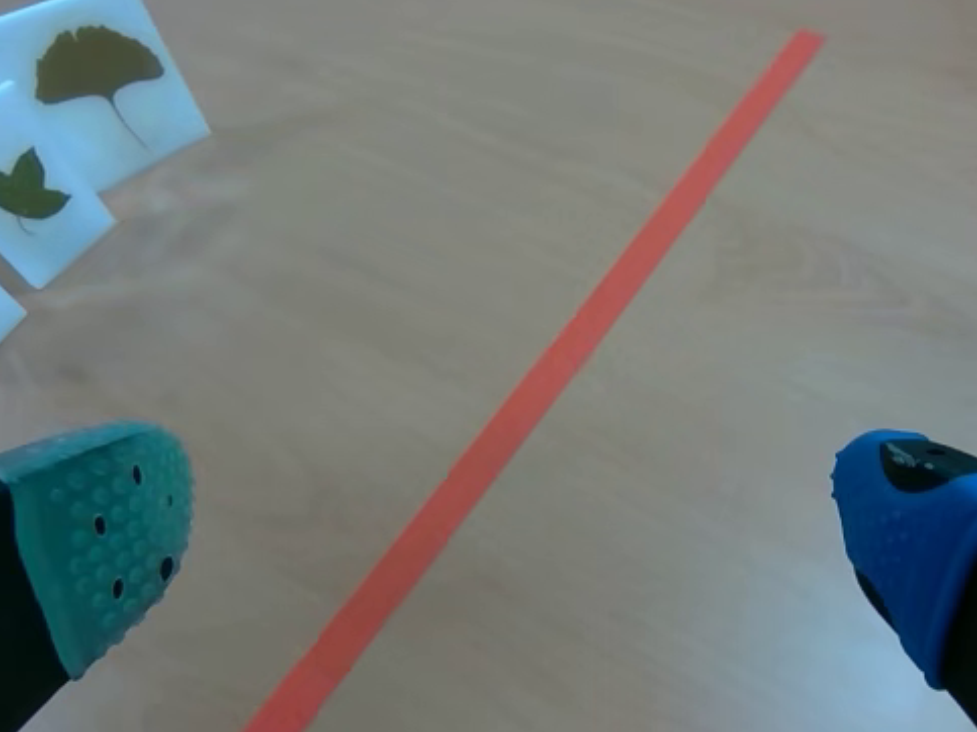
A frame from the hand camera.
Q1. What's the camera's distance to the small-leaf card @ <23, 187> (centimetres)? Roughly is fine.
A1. 43 centimetres

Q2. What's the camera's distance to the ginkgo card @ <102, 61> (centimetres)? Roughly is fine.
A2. 45 centimetres

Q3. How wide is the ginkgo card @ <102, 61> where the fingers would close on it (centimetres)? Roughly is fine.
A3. 8 centimetres

